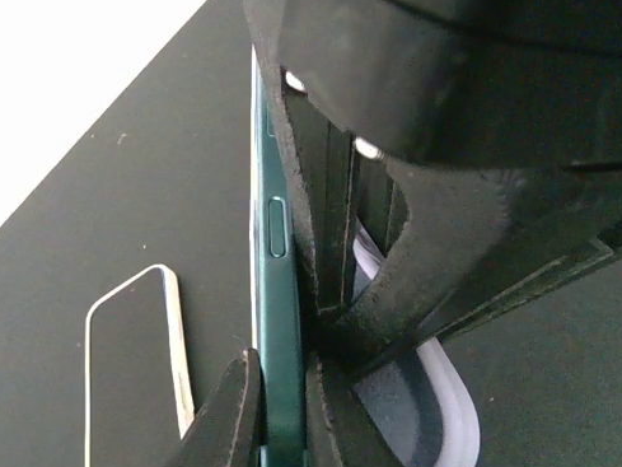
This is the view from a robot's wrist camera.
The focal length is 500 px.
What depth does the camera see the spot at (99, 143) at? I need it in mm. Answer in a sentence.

It's roughly 501mm from the lens.

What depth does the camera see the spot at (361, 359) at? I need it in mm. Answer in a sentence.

It's roughly 94mm from the lens.

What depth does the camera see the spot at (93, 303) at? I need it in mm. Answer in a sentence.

It's roughly 374mm from the lens.

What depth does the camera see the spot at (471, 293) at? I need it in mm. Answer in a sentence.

It's roughly 68mm from the lens.

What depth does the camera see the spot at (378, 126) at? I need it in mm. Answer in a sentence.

It's roughly 34mm from the lens.

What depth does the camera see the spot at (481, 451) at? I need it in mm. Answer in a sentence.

It's roughly 201mm from the lens.

